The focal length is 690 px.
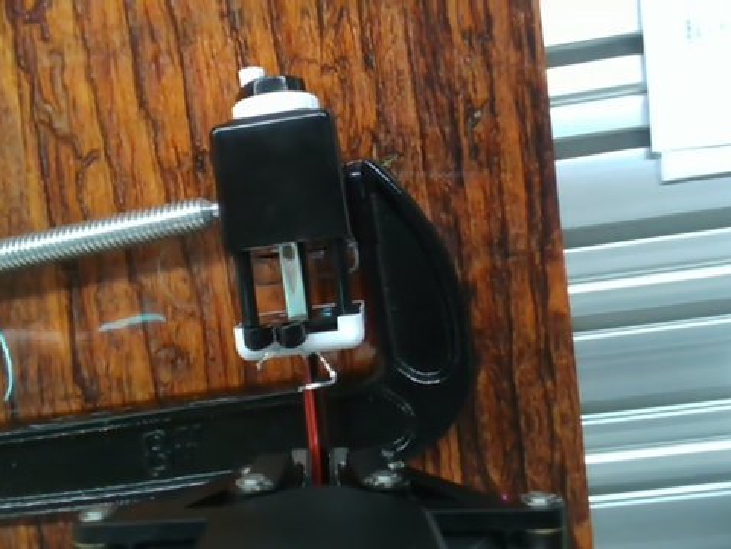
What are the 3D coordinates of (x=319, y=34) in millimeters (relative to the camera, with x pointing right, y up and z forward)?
(-21, 107, 305)

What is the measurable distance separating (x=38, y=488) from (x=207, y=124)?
0.626ft

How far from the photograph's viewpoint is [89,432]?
0.319m

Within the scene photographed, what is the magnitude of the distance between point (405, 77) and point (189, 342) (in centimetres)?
15.8

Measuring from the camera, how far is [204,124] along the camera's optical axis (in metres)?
0.312

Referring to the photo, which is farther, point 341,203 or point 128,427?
point 128,427

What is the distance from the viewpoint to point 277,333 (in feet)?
0.782

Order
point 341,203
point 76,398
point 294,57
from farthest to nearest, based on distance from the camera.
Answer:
point 76,398
point 294,57
point 341,203

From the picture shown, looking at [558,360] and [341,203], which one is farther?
[558,360]

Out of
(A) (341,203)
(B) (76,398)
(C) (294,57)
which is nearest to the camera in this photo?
(A) (341,203)

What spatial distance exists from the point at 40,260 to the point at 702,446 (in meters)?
0.311

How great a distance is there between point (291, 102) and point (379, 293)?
0.098m

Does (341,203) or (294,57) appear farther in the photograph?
(294,57)

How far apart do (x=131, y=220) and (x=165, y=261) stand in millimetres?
28

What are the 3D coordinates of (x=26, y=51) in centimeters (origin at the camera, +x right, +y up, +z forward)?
(-15.6, 10.3, 31.1)

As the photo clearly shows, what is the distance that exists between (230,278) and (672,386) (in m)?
0.207

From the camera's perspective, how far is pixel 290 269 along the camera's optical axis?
24.3cm

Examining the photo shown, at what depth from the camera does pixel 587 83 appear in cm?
30.5

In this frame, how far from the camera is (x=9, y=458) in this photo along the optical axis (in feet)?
1.058

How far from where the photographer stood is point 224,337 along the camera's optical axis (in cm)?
32.4

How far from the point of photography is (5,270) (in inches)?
12.09

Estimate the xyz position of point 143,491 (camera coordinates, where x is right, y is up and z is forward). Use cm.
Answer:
(-10.4, -10.2, 32.2)

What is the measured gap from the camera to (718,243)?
1.018ft
